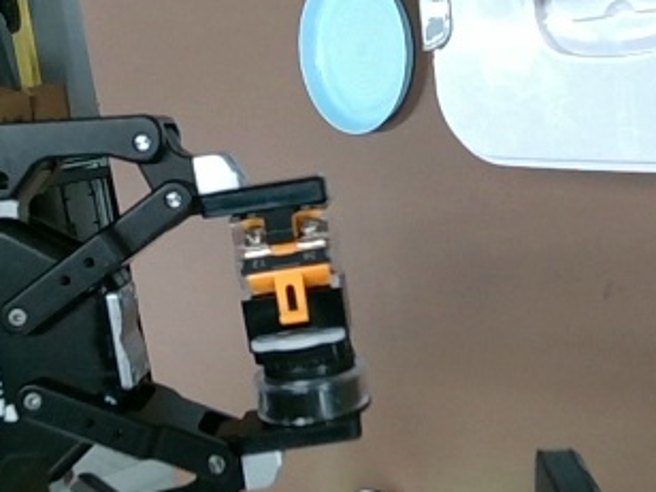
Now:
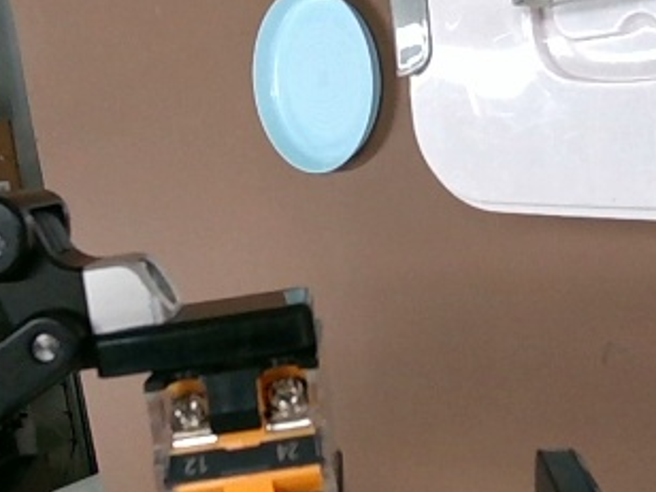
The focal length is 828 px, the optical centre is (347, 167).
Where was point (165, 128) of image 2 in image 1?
[218, 93]
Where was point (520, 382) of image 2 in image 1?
[533, 317]
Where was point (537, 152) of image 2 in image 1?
[538, 115]
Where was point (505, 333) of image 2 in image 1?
[520, 274]
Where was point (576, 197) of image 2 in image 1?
[569, 152]
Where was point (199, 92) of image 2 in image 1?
[249, 60]
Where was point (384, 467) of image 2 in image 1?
[415, 395]
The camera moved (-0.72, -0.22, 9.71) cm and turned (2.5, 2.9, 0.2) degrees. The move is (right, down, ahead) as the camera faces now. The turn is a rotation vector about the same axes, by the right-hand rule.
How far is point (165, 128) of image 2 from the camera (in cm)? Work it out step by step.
Same point in image 1: (218, 93)
Lens distortion: small
Corrected for the turn = (218, 93) rotated by (-2.5, -2.9, -0.2) degrees = (175, 129)
Shift in x = 175 − 165 = 10 px
Pixels from centre = 175 − 347 = -172 px
Depth = (focal length × move right − pixels from centre × move ahead) ÷ shift = (828 × (-0.72) − (-172) × 9.71) ÷ 10 = (-596.16 − (-1670.12)) ÷ 10 = 1073.96 ÷ 10 = 107.4 cm
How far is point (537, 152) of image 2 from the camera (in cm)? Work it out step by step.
Same point in image 1: (538, 115)
Lens distortion: small
Corrected for the turn = (538, 115) rotated by (-2.5, -2.9, -0.2) degrees = (494, 151)
Shift in x = 494 − 537 = -43 px
Pixels from centre = 494 − 347 = 147 px
Depth = (focal length × move right − pixels from centre × move ahead) ÷ shift = (828 × (-0.72) − 147 × 9.71) ÷ (-43) = (-596.16 − 1427.37) ÷ (-43) = -2023.53 ÷ (-43) = 47.1 cm
